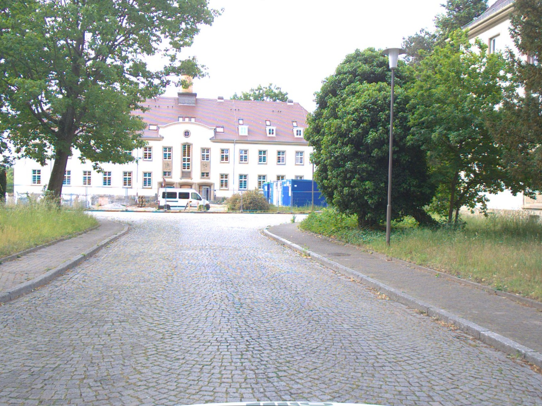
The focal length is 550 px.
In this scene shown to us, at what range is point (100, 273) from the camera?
1152 centimetres

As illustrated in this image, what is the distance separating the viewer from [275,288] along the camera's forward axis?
9459 mm

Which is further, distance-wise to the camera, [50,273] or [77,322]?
[50,273]

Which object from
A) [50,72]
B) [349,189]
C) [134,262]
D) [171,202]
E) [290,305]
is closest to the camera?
[290,305]

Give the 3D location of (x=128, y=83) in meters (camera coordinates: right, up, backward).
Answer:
(-7.80, 6.22, -29.68)

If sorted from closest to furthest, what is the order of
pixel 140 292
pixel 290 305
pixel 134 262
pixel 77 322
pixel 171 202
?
1. pixel 77 322
2. pixel 290 305
3. pixel 140 292
4. pixel 134 262
5. pixel 171 202

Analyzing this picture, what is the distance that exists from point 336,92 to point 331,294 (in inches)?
496

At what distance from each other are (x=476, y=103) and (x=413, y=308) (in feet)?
35.9

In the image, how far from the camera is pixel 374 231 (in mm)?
19139

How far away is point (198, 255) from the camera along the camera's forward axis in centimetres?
1448

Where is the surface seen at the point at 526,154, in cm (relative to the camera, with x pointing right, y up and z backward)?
(703, 129, -1518)

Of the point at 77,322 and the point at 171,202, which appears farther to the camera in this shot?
the point at 171,202

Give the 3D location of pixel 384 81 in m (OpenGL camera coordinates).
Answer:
(4.16, 4.24, -20.07)

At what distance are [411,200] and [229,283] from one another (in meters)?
11.3

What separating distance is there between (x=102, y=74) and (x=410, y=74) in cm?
1326

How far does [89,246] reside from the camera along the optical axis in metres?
16.5

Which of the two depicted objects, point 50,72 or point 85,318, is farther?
point 50,72

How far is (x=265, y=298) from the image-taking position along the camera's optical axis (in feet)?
27.6

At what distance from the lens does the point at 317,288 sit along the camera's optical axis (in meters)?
9.66

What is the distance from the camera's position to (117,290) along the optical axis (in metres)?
9.26

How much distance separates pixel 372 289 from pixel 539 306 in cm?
292

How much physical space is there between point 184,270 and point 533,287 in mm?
6667

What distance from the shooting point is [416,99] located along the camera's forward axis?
60.1 feet
